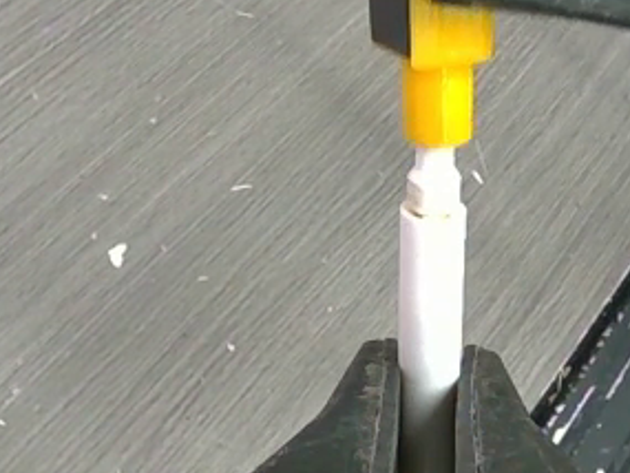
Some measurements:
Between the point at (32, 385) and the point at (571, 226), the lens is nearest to the point at (32, 385).
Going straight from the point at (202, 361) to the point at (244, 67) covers 149 millimetres.
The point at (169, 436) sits 368 millimetres from the camera.
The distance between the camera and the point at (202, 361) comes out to 383 millimetres.
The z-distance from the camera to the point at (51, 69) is 413 millimetres.
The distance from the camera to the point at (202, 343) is 385 millimetres.
